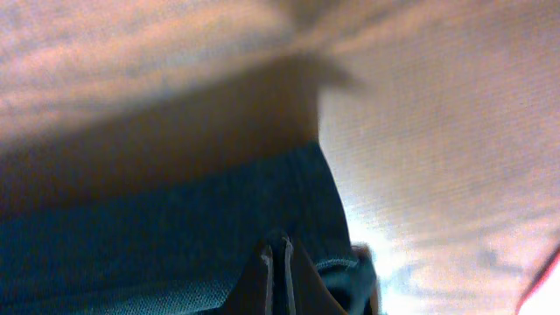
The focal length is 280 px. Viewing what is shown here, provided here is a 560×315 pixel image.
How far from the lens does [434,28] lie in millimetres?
171

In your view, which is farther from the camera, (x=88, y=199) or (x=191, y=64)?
(x=88, y=199)

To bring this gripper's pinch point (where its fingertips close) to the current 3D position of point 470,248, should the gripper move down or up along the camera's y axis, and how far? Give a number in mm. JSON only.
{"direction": "down", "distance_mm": 41}

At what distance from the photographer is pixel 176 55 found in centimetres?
18.1

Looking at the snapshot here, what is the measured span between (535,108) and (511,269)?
5.42 inches

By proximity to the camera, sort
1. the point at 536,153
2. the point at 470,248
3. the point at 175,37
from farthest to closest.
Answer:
the point at 470,248 → the point at 536,153 → the point at 175,37

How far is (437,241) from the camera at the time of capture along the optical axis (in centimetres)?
22.7

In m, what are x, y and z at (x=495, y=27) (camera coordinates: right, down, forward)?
(0.132, -0.078, 0.169)

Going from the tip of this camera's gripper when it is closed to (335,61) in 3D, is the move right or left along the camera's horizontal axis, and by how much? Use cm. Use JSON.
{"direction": "right", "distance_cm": 3.7}

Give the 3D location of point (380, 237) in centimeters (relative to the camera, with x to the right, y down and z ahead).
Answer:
(8.2, 6.5, 22.7)

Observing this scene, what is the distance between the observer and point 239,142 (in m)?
0.201

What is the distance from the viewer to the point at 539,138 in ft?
0.635

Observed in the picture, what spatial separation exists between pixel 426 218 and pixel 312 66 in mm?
146

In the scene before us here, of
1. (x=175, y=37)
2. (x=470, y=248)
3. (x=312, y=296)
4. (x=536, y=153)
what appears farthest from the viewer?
(x=470, y=248)

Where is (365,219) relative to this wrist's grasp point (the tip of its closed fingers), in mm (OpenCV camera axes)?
(69, 14, 126)

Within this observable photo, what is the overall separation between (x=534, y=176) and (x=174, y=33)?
268 millimetres

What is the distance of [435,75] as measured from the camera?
0.593ft

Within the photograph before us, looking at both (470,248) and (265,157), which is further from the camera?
(470,248)

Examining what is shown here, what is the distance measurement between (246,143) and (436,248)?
0.575ft

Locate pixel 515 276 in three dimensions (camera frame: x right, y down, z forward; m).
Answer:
(0.201, 0.101, 0.237)

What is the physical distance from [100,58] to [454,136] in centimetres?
24.3

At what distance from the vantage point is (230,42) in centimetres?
17.7

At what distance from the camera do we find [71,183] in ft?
0.709

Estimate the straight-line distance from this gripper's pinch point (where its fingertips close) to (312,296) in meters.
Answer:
0.034

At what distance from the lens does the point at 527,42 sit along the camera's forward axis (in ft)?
0.564

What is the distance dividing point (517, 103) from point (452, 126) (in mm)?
42
